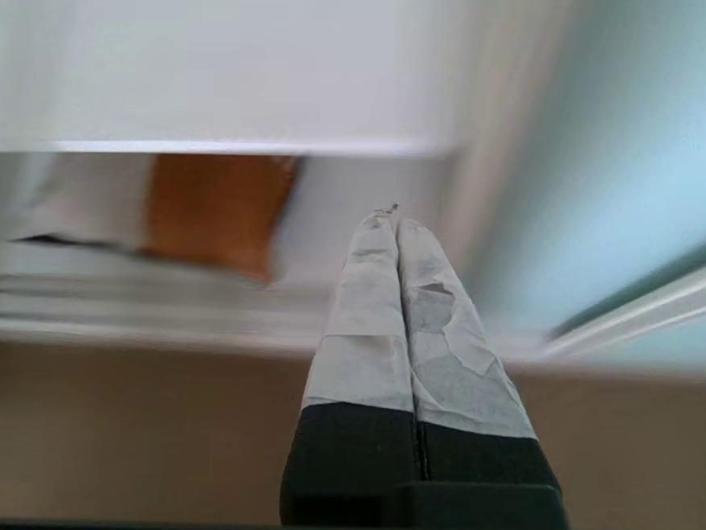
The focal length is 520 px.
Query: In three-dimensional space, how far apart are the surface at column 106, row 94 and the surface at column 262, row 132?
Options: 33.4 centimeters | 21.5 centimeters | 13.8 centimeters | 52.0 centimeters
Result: 13.8 centimeters
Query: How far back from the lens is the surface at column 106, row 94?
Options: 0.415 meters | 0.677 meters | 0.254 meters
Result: 0.415 meters
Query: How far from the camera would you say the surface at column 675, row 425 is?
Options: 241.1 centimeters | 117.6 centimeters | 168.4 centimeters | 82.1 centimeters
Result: 82.1 centimeters
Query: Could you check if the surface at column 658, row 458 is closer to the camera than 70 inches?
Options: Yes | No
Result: Yes
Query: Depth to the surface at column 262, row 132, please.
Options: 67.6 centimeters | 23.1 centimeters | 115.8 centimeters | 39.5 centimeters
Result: 39.5 centimeters
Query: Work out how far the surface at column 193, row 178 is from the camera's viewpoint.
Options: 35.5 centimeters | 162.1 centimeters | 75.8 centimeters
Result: 75.8 centimeters
